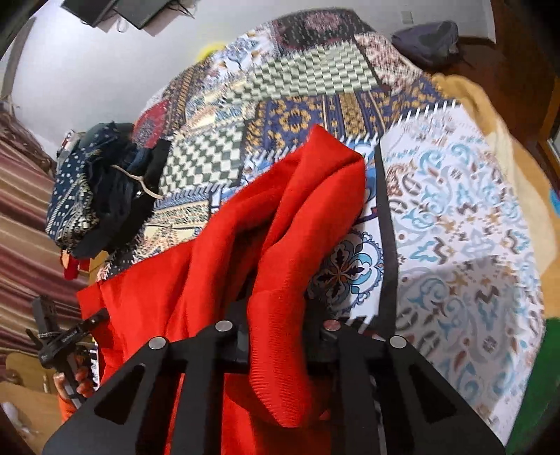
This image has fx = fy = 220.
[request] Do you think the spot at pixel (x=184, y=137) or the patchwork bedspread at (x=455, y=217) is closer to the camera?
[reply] patchwork bedspread at (x=455, y=217)
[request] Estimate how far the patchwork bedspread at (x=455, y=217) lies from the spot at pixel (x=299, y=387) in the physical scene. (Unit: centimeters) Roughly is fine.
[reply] 12
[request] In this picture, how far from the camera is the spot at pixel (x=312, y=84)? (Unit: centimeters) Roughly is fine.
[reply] 30
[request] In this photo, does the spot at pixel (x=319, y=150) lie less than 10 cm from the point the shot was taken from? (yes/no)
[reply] No
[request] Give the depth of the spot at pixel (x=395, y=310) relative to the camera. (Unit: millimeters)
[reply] 87
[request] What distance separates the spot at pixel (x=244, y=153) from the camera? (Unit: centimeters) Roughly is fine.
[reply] 27
